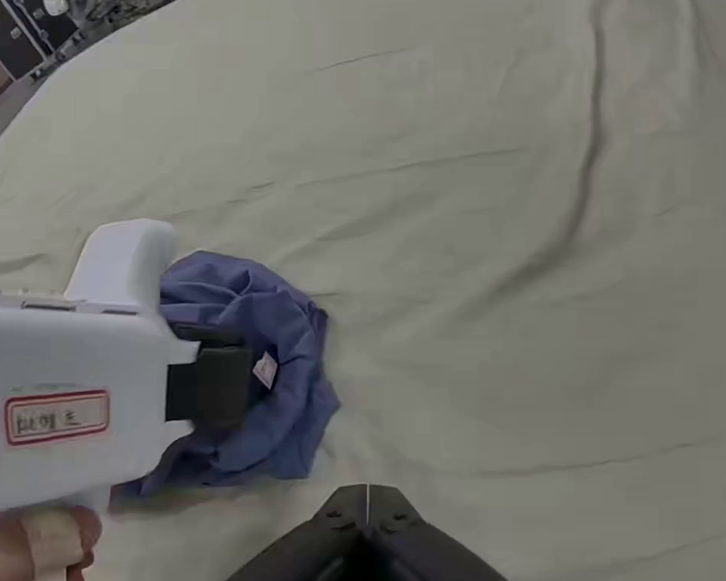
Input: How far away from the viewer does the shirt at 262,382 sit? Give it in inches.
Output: around 10.4 inches
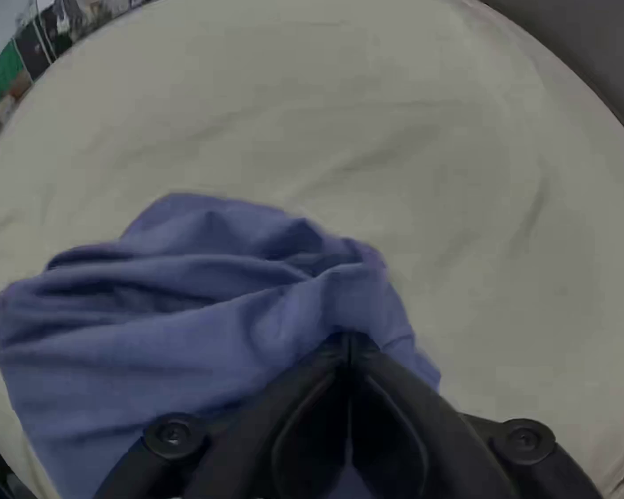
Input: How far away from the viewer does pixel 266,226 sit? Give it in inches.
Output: around 5.3 inches
